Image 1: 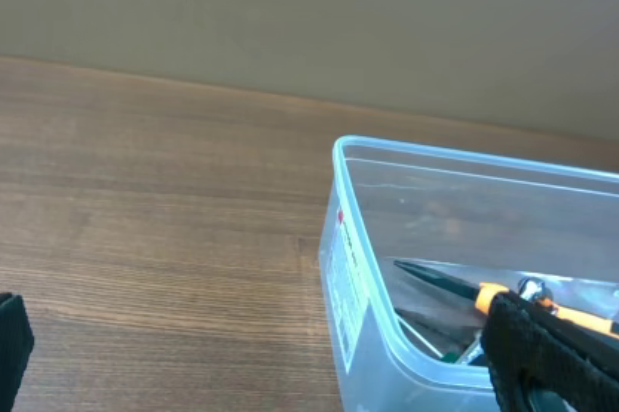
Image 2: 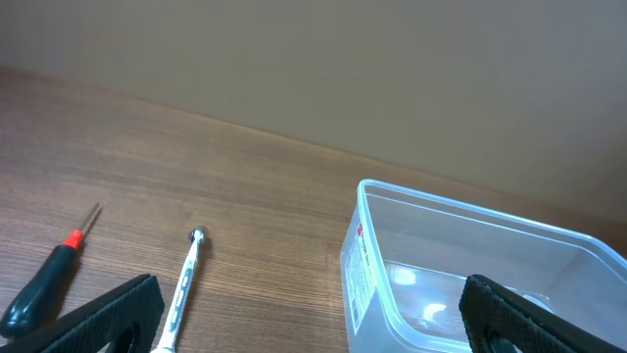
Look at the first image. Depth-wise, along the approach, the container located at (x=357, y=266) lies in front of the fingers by 5 inches.
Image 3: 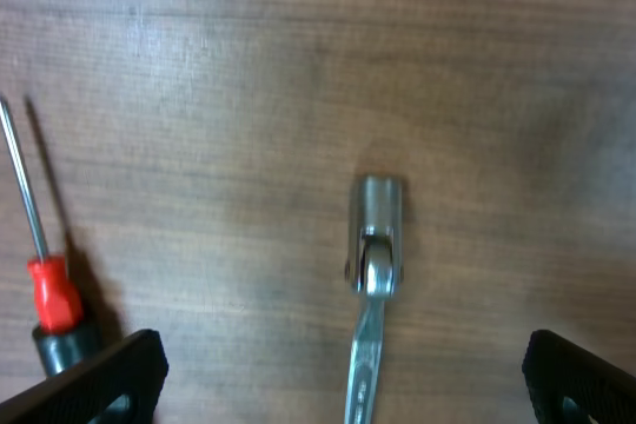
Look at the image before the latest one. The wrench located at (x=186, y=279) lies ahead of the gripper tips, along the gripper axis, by 5 inches.
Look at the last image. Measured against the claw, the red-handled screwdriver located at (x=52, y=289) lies left.
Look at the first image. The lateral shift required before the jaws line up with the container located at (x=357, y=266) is 2 inches to the right.
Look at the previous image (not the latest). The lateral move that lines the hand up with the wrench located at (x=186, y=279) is 4 inches to the left.
